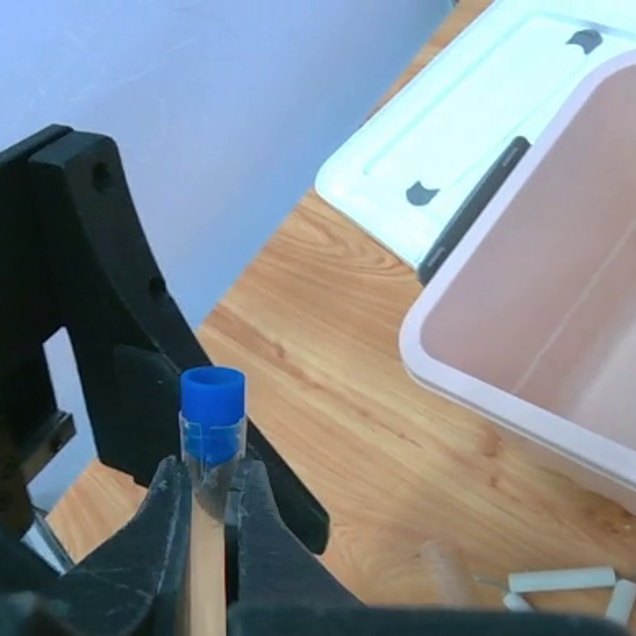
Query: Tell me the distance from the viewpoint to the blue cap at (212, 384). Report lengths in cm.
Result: I'd say 13.6 cm.
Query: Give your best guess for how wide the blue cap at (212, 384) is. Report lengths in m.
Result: Around 0.012 m, I'd say.
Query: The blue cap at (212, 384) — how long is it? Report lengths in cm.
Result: Around 1.9 cm long.
